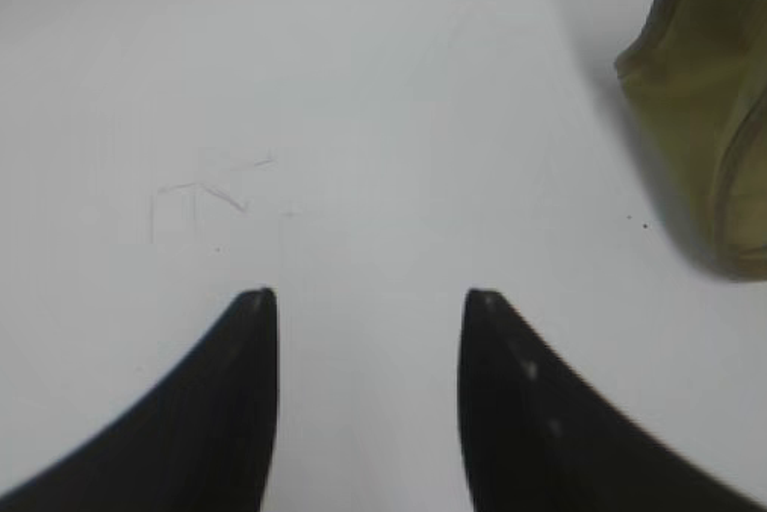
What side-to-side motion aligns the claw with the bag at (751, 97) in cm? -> right: 15.6
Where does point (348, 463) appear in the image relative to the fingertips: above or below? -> below
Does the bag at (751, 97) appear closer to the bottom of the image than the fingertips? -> no
